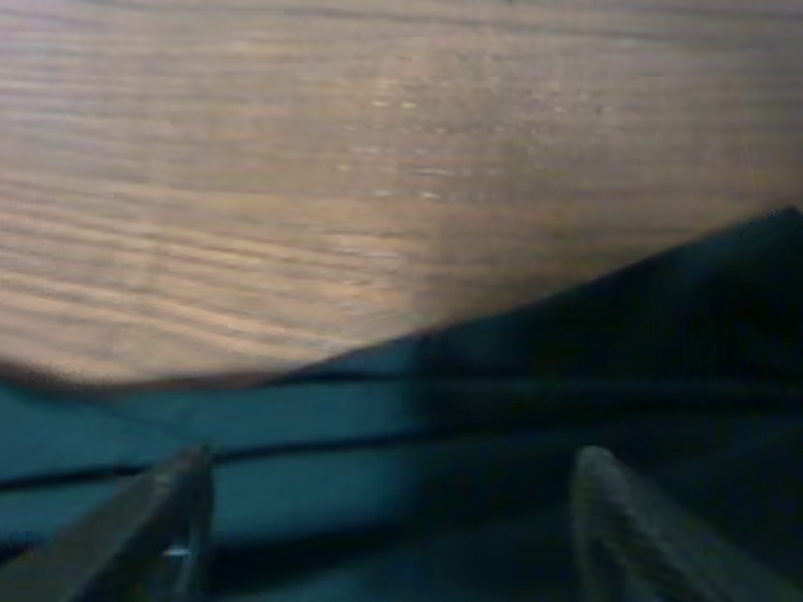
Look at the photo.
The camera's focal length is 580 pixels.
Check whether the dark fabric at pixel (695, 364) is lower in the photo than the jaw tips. no
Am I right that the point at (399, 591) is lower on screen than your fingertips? yes
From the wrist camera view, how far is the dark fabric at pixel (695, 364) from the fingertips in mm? 94
